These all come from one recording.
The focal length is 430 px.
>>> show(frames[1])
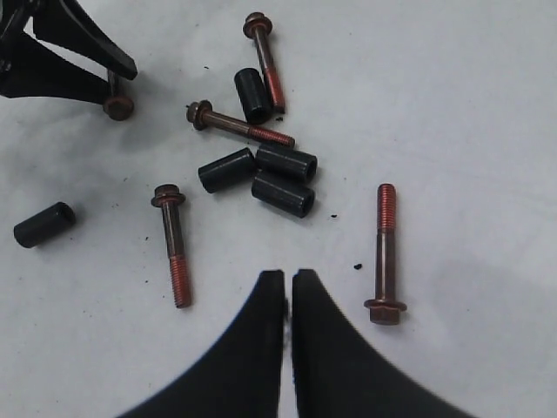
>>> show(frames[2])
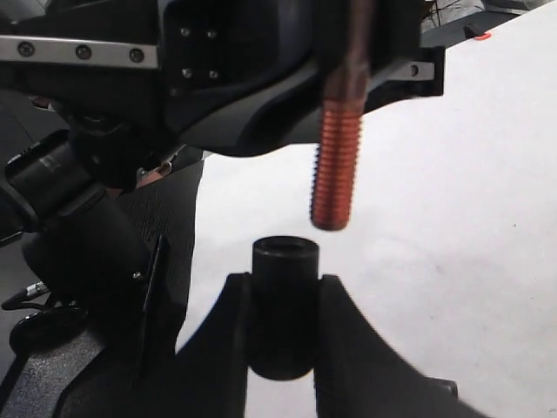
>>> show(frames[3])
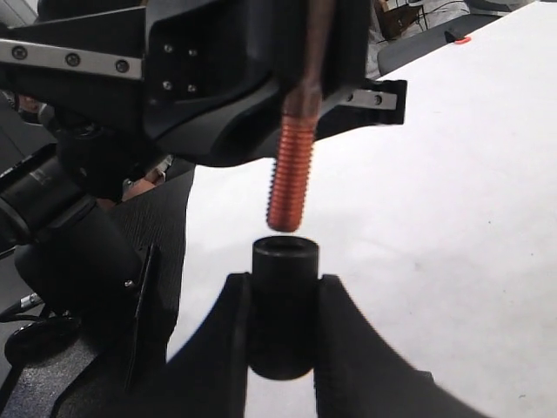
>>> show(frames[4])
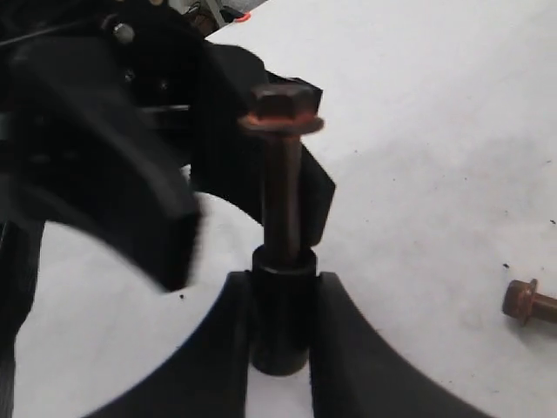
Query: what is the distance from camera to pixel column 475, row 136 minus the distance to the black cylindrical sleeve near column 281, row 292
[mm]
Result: Around 180 millimetres deeper.
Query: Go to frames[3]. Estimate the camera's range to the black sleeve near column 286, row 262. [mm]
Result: 109 millimetres from the camera.
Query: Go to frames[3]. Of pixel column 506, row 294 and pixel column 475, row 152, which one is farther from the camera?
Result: Pixel column 475, row 152.
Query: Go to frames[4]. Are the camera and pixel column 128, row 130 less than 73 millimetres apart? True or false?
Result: False.
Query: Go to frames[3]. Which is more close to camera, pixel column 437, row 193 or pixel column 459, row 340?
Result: It's pixel column 459, row 340.
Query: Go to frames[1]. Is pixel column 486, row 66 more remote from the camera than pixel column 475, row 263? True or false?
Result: True.
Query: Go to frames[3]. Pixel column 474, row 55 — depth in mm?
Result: Approximately 596 millimetres.
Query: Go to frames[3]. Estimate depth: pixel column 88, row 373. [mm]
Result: Approximately 371 millimetres.
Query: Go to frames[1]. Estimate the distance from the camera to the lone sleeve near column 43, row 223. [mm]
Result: That's 279 millimetres.
